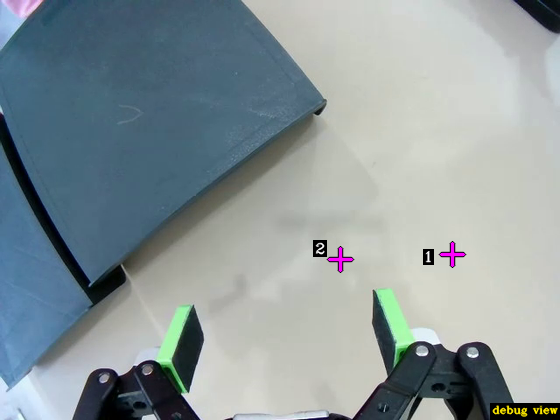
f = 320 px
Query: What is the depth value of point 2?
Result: 23.8 cm.
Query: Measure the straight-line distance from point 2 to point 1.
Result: 9.0 cm.
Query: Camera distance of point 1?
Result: 22.3 cm.
